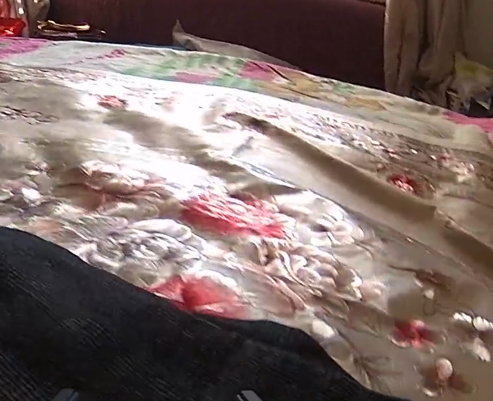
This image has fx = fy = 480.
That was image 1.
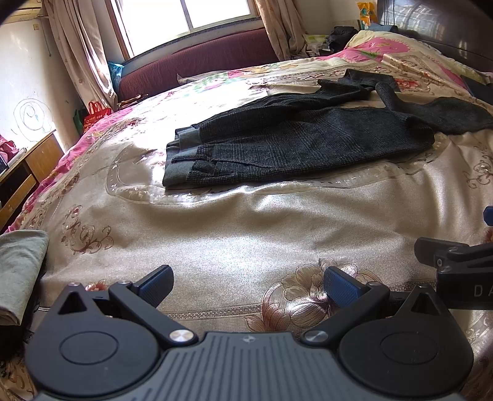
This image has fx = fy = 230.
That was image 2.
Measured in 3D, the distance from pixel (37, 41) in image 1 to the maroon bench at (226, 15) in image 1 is 101.5 centimetres.
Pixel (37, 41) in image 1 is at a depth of 128.1 centimetres.
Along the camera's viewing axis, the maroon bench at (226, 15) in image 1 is 207.4 centimetres out.
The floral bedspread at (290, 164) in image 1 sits 54.0 centimetres from the camera.
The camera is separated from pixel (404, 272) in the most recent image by 14.2 centimetres.
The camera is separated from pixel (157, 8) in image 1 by 209.4 centimetres.
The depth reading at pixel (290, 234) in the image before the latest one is 39.2 centimetres.
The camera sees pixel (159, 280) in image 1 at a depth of 29.9 centimetres.
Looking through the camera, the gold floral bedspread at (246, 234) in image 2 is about 21.0 centimetres away.
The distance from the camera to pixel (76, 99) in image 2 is 173.3 centimetres.
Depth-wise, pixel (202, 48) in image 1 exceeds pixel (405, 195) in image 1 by 138.4 centimetres.
